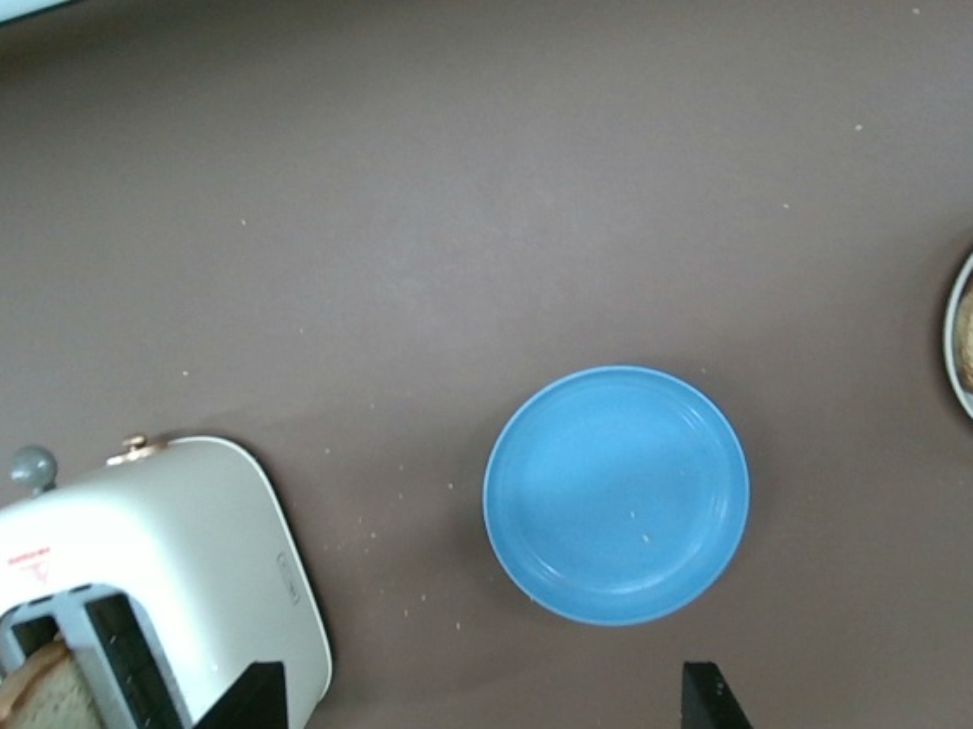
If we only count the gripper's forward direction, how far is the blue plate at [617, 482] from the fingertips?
The approach-axis offset between the TCP and the blue plate at [617, 482] is 350 mm.
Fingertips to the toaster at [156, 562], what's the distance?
Distance from the fingertips to the toaster at [156, 562]: 274 mm.
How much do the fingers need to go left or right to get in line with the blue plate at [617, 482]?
Measured left/right from the fingertips, the blue plate at [617, 482] sits 78 mm right.
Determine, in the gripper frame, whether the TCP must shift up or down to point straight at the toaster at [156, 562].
To aim directly at the toaster at [156, 562], the end effector must shift, in its own frame, down.
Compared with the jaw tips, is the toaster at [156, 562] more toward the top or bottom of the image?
The toaster at [156, 562] is nearer the top of the image than the jaw tips.
